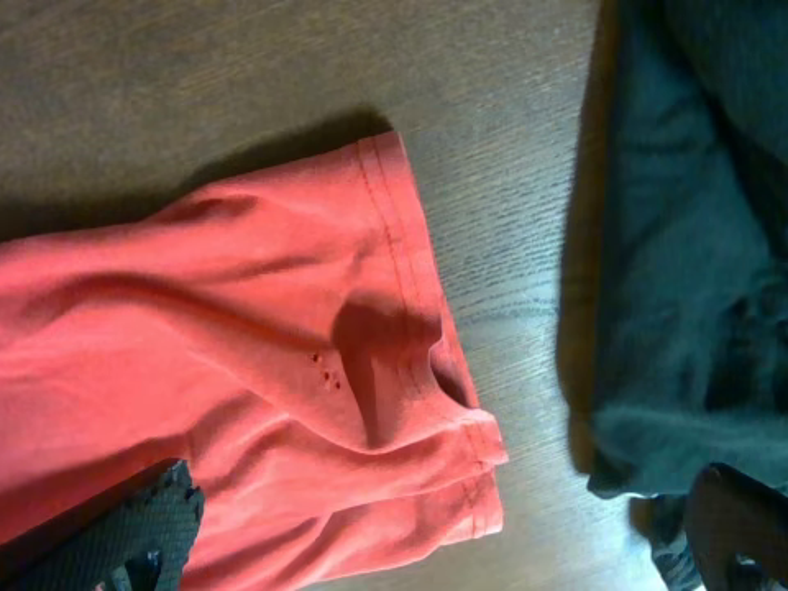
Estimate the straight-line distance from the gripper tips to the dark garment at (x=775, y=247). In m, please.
0.181 m
